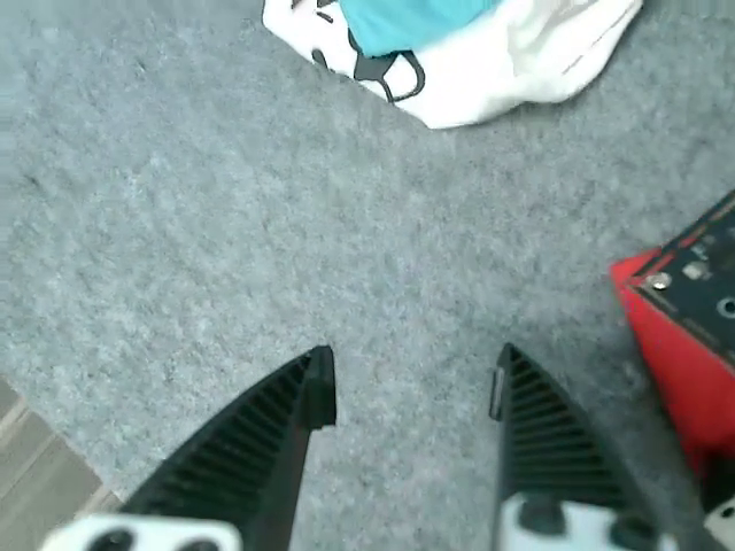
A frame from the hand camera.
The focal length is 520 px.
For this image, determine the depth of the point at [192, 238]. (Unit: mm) ~250 mm
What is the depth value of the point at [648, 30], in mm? ~231 mm
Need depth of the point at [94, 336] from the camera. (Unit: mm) ~250 mm
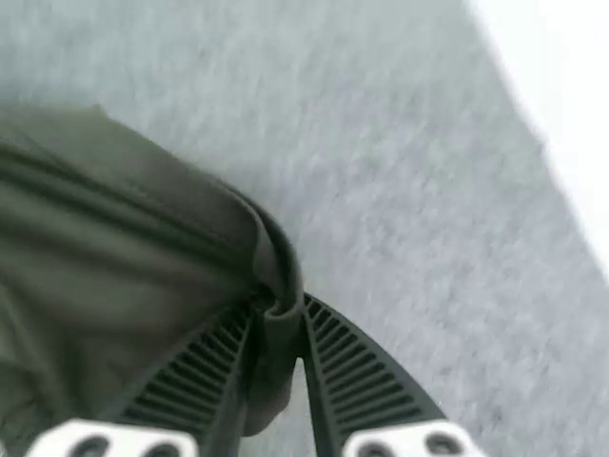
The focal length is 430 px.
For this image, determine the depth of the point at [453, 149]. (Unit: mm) ~365 mm
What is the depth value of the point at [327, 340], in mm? ~109 mm
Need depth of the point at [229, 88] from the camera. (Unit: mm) ~294 mm
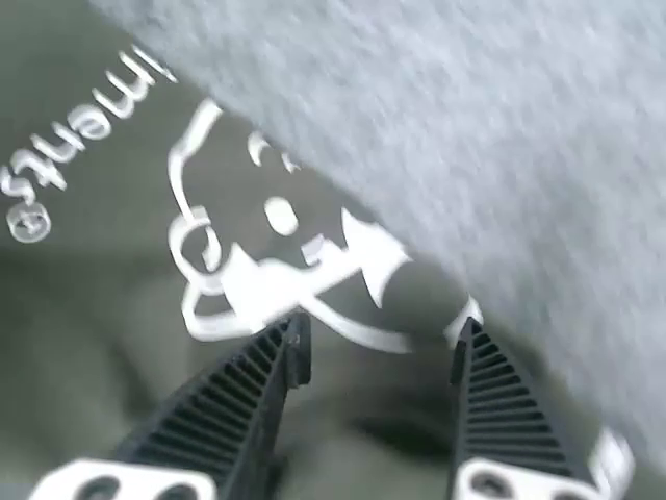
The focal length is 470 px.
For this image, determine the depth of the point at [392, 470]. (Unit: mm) ~170 mm
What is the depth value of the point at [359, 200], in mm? ~193 mm
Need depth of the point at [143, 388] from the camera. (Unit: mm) ~166 mm
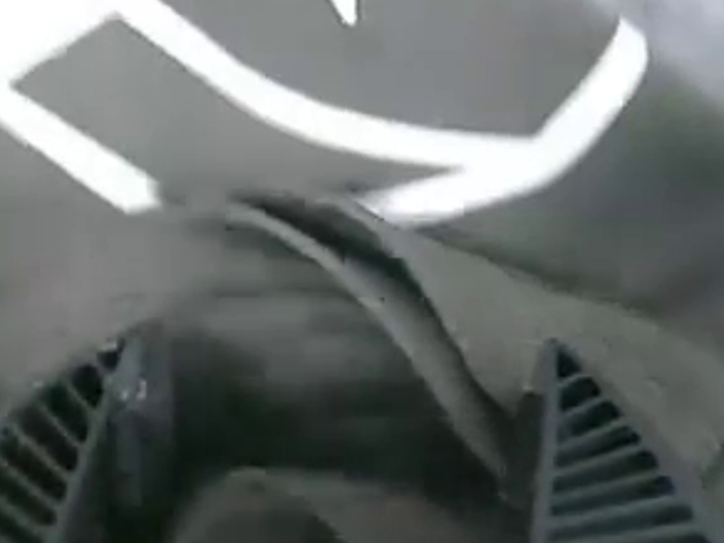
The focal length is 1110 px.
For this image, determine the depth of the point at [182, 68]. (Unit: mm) ~140 mm
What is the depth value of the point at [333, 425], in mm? ~143 mm
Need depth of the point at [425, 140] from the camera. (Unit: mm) ~147 mm
